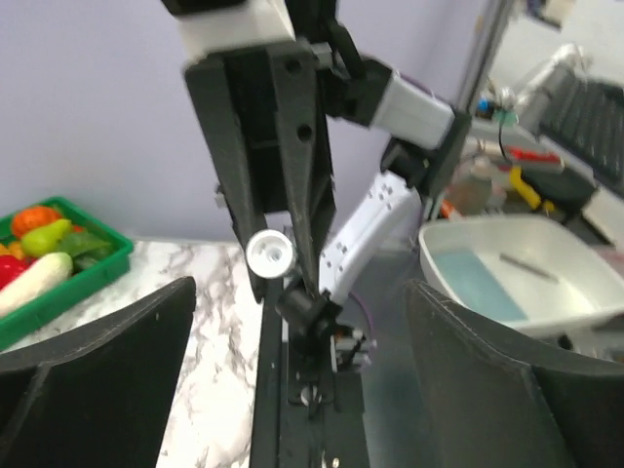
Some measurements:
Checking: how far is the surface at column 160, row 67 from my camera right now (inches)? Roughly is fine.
The surface at column 160, row 67 sits about 25 inches away.
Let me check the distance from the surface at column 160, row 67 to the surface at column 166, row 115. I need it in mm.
Best guess: 82 millimeters.
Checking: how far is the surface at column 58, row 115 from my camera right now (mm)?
676 millimeters or so.
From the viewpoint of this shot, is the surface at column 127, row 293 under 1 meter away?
yes
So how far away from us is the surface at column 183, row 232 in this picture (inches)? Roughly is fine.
I'd estimate 34 inches.
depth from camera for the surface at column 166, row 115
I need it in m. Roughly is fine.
Its depth is about 0.68 meters.
